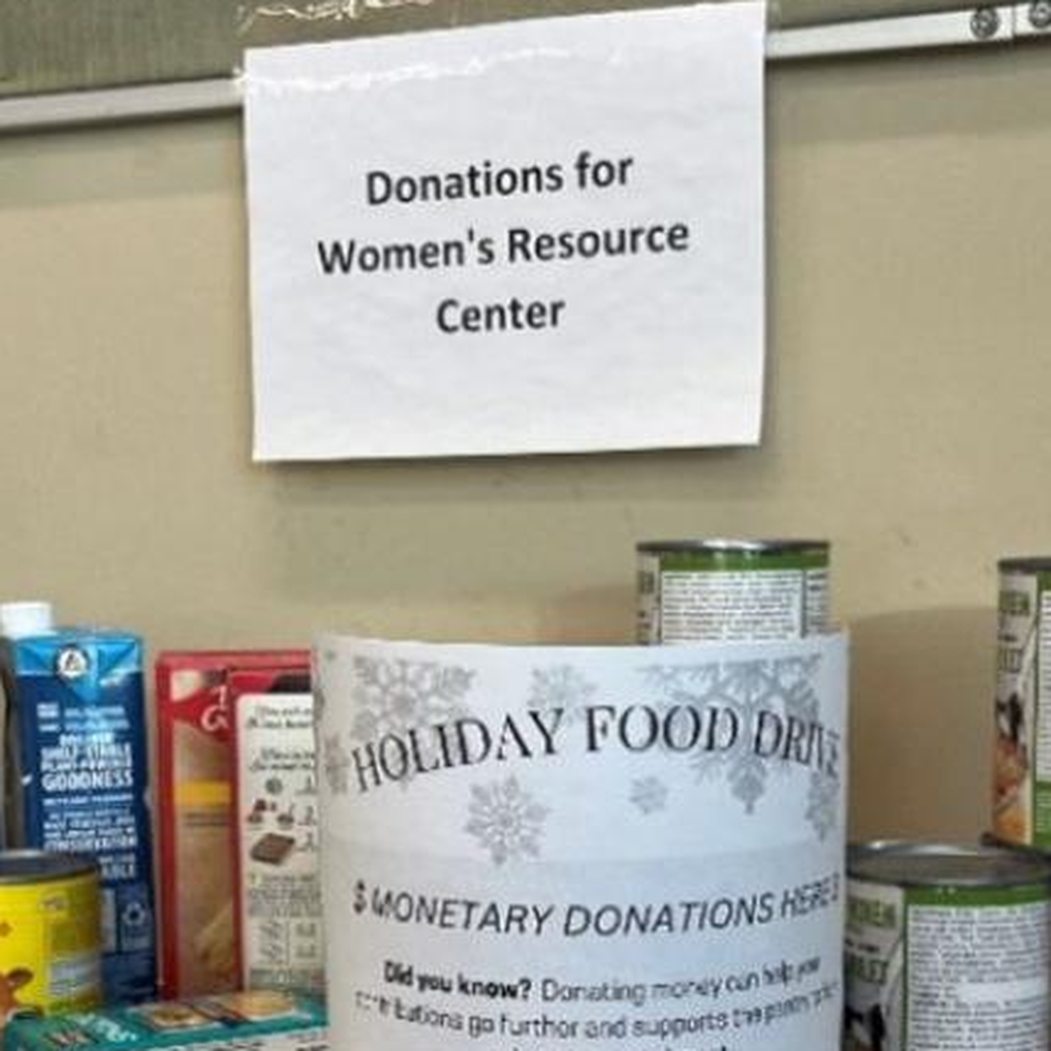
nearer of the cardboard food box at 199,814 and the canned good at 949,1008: The canned good
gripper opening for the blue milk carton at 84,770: 6.2 cm
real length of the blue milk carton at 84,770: 17.9 cm
